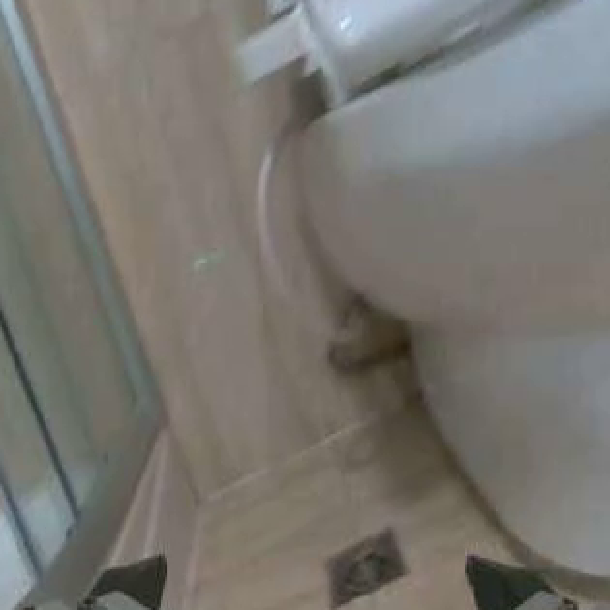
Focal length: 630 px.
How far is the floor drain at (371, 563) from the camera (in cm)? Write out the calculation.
True size ≈ 9.8 cm
Endpoints: (329, 583), (400, 551)
Size in pixels = √((400 − 329)² + (583 − 551)²) = 78 px
Depth = focal length × true size ÷ size in pixels = 630 × 9.8 ÷ 78 = 79.2 cm
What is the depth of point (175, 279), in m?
1.108
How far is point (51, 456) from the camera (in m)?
0.746
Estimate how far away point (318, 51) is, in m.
0.609
